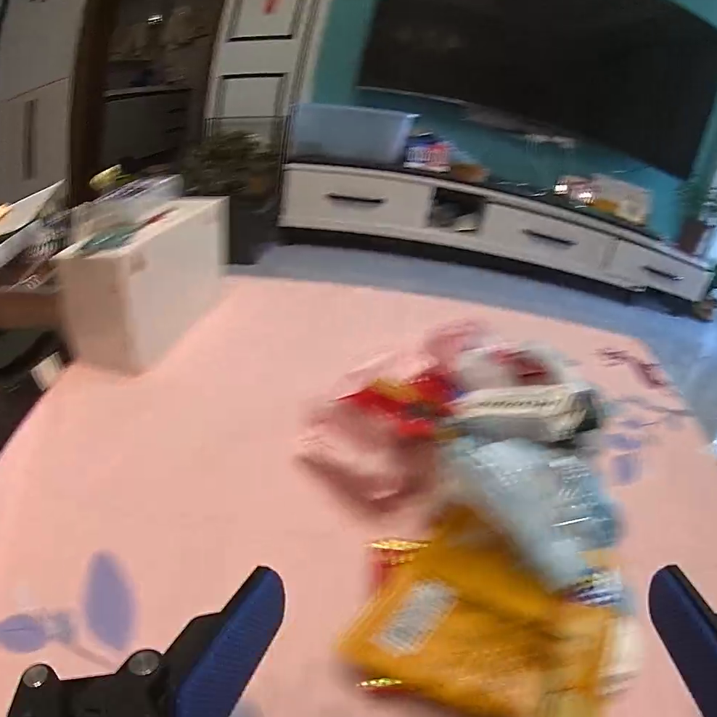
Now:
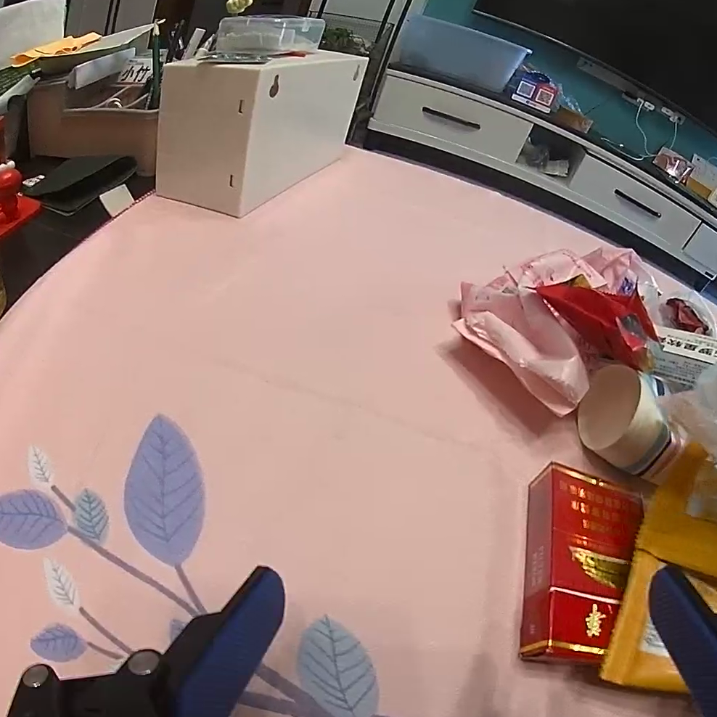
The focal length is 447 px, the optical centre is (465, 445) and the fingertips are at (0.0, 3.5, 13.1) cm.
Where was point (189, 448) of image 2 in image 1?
[120, 570]
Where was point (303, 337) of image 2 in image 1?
[193, 472]
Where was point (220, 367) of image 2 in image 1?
[136, 507]
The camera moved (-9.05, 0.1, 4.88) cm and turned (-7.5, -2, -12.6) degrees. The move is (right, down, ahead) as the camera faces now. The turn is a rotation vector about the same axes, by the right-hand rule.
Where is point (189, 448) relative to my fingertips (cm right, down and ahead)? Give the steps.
Match in image 1: (120, 570)
Lens distortion: too large to triangulate
Depth ≈ 16.7 cm
Right of the camera ≈ -12.0 cm
Down from the camera ≈ 0.1 cm
Offset = (right, down, depth) - fingertips = (-12.0, 0.1, 16.7) - (0.0, 3.5, 13.1) = (-12.0, -3.4, 3.6) cm
Would the fingertips close on that exact spot? no
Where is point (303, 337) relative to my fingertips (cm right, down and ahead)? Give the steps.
Match in image 1: (193, 472)
Lens distortion: too large to triangulate
Depth ≈ 22.6 cm
Right of the camera ≈ -8.7 cm
Down from the camera ≈ -5.8 cm
Offset = (right, down, depth) - fingertips = (-8.7, -5.8, 22.6) - (0.0, 3.5, 13.1) = (-8.7, -9.3, 9.5) cm
Would the fingertips close on that exact spot? no
